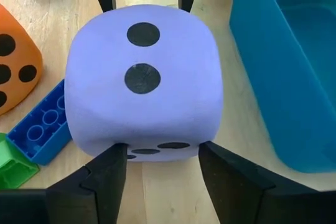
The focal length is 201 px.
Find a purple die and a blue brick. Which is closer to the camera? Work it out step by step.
Purple die: at (142, 81), depth ≈ 9.4 cm
Blue brick: at (43, 127), depth ≈ 15.6 cm
Depths: 9.4 < 15.6
Closer to the camera: purple die
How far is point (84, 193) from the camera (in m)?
0.054
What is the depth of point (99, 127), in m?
0.092
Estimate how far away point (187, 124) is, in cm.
9.1
